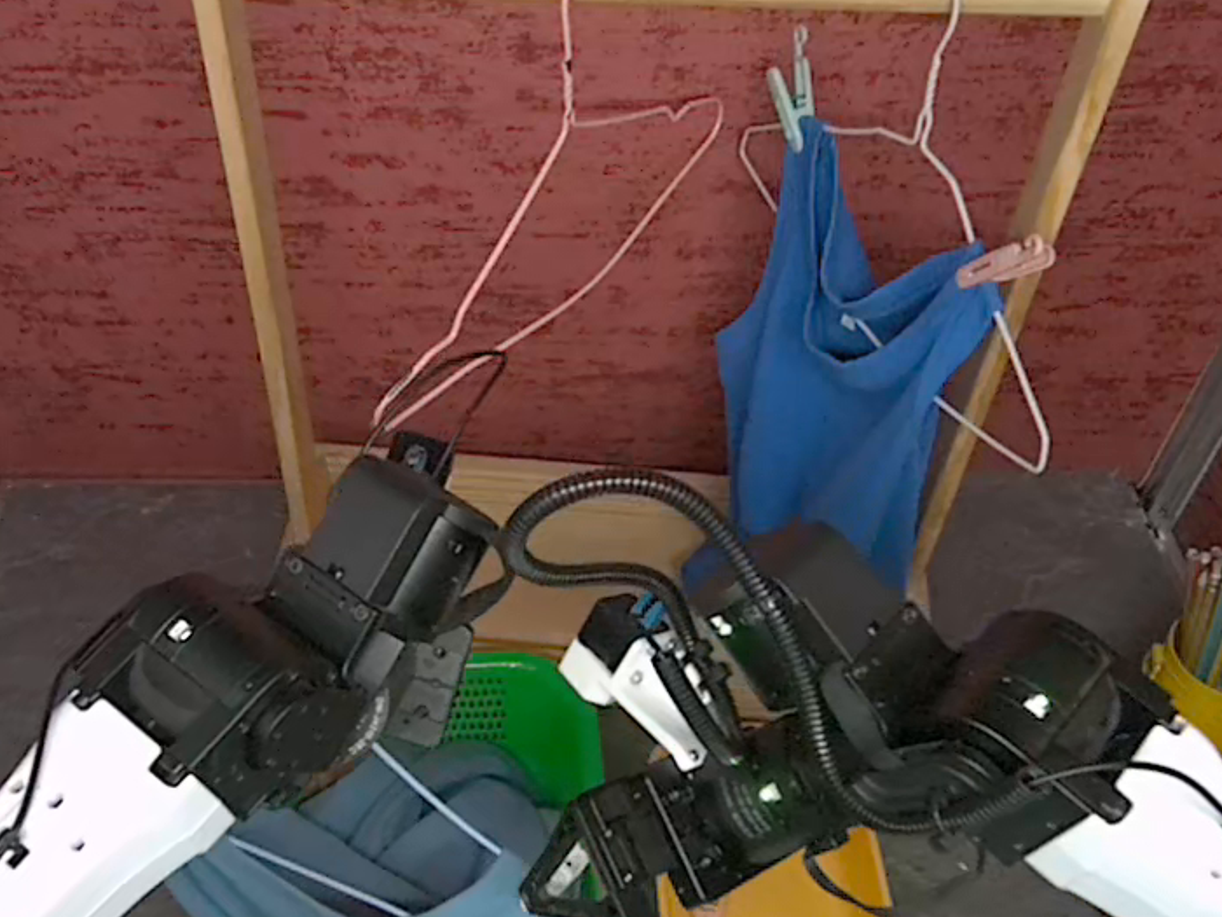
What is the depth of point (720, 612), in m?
0.501
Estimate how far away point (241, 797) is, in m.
0.466
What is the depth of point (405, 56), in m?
0.923
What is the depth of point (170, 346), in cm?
113.3
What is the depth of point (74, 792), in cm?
43.7
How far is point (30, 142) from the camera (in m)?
0.984
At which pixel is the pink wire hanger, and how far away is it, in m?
(713, 103), 0.946 m
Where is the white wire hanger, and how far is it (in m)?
(1039, 465), 0.744 m
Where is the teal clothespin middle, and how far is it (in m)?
(796, 112), 0.867 m
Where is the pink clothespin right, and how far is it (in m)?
(1023, 259), 0.729 m
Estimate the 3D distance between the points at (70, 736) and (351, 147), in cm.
66.9
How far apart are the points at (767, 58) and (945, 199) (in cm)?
23.2
